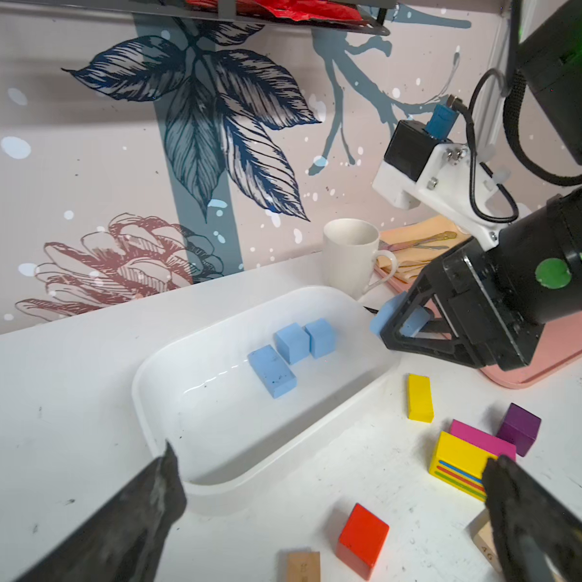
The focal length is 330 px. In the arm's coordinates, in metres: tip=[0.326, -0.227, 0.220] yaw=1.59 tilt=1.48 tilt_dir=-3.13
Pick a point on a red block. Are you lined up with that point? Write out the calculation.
Red block: at (365, 532)
Going straight down, the gripper lands: below the image
Gap right in the image ~ 0.036 m
Gap up in the image ~ 0.059 m
Image right, in the arm's axes = (cos(yaw), sin(yaw)) = (cos(1.59), sin(1.59)) = (-0.019, 1.000)
Image up, in the arm's axes = (-sin(yaw), cos(yaw)) = (-1.000, -0.019)
Move = gap right * image right + gap up * image up = 0.036 * (-0.019, 1.000) + 0.059 * (-1.000, -0.019) = (-0.060, 0.035) m
Target = tip + move = (0.326, -0.227) + (-0.060, 0.035) = (0.266, -0.192) m
Length of the move = sqrt((-0.060)**2 + 0.035**2) = 0.069 m
Lined up (within 0.02 m)? 0.069 >= 0.02, so no
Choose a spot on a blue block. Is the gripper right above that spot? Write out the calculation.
Blue block: at (268, 364)
Going straight down, the gripper lands: below the image
Gap right in the image ~ -0.060 m
Gap up in the image ~ 0.219 m
Image right, in the arm's axes = (cos(yaw), sin(yaw)) = (cos(1.59), sin(1.59)) = (-0.019, 1.000)
Image up, in the arm's axes = (-sin(yaw), cos(yaw)) = (-1.000, -0.019)
Move = gap right * image right + gap up * image up = -0.060 * (-0.019, 1.000) + 0.219 * (-1.000, -0.019) = (-0.218, -0.064) m
Target = tip + move = (0.326, -0.227) + (-0.218, -0.064) = (0.108, -0.291) m
Length of the move = sqrt((-0.218)**2 + (-0.064)**2) = 0.227 m
Lined up (within 0.02 m)? 0.227 >= 0.02, so no
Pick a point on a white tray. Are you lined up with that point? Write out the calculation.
White tray: at (242, 437)
Going straight down, the gripper lands: below the image
Gap right in the image ~ -0.075 m
Gap up in the image ~ 0.143 m
Image right, in the arm's axes = (cos(yaw), sin(yaw)) = (cos(1.59), sin(1.59)) = (-0.019, 1.000)
Image up, in the arm's axes = (-sin(yaw), cos(yaw)) = (-1.000, -0.019)
Move = gap right * image right + gap up * image up = -0.075 * (-0.019, 1.000) + 0.143 * (-1.000, -0.019) = (-0.142, -0.078) m
Target = tip + move = (0.326, -0.227) + (-0.142, -0.078) = (0.184, -0.305) m
Length of the move = sqrt((-0.142)**2 + (-0.078)**2) = 0.162 m
Lined up (within 0.02 m)? 0.162 >= 0.02, so no
